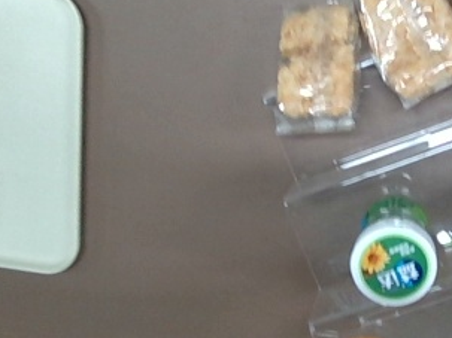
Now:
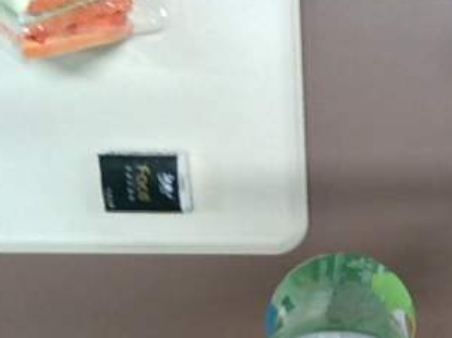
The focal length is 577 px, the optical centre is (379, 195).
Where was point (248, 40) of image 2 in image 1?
[34, 66]
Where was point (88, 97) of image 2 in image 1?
out of view
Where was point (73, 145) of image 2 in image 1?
out of view
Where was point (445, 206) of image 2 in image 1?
[212, 250]
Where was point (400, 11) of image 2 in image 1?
[181, 59]
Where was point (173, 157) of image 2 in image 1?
out of view
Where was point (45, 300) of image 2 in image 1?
out of view
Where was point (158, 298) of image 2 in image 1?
out of view
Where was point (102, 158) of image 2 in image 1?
out of view
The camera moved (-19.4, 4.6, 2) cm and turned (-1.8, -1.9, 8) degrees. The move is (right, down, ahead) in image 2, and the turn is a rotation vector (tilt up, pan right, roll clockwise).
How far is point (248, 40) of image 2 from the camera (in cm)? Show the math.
Same point in image 1: (34, 66)
Lens distortion: small
Without the rotation = (34, 66) rotated by (1.8, 1.9, -8) degrees = (42, 97)
Disparity in x = 42 − 248 = -206 px
Pixels from centre = 42 − 379 = -337 px
Depth = (focal length × move right − pixels from centre × move ahead) ÷ disparity = (577 × (-19.4) − (-337) × 2) ÷ (-206) = (-11193.8 − (-674)) ÷ (-206) = -10519.8 ÷ (-206) = 51.1 cm
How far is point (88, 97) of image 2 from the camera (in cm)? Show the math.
Same point in image 1: out of view, so can't triangulate
Depth ≈ 51.9 cm
